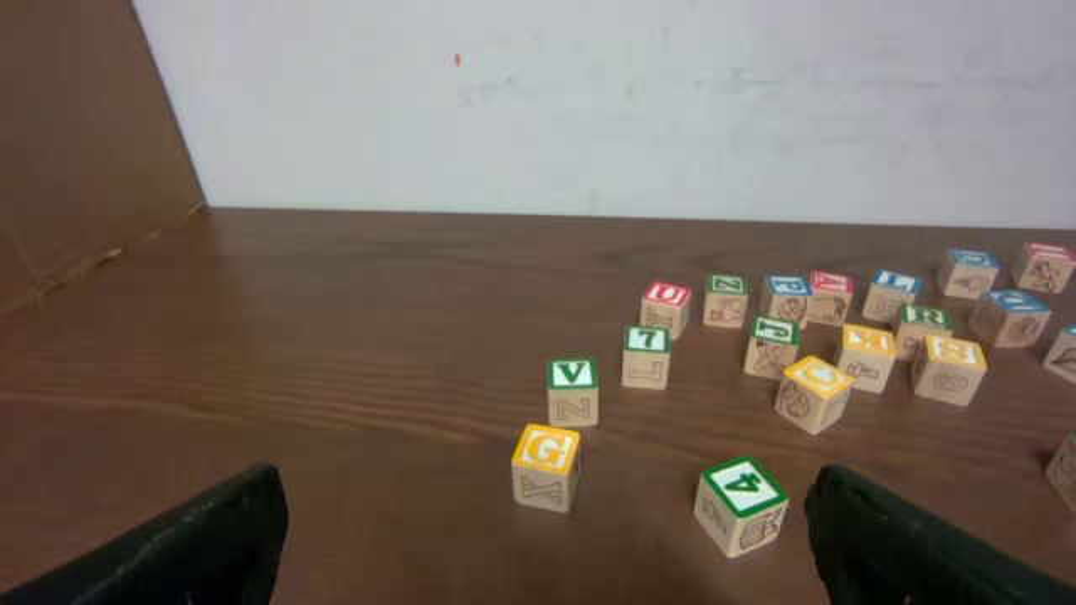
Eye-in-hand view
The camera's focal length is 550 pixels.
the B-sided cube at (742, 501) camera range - 25 centimeters
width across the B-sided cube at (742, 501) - 4 centimeters
